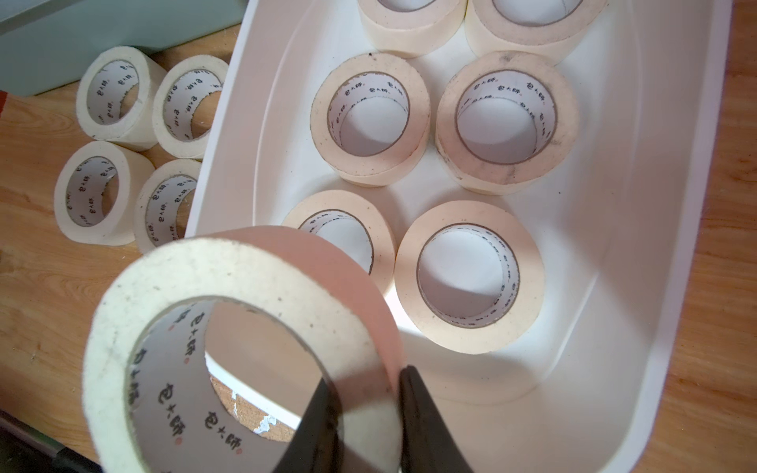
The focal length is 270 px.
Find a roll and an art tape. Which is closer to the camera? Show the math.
Roll: at (101, 161), depth ≈ 31.2 cm
Art tape: at (482, 332), depth ≈ 18.8 cm
Depths: 18.8 < 31.2
Answer: art tape
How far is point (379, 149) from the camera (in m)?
0.243
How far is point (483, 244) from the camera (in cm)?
22.1
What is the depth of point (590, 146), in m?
0.219
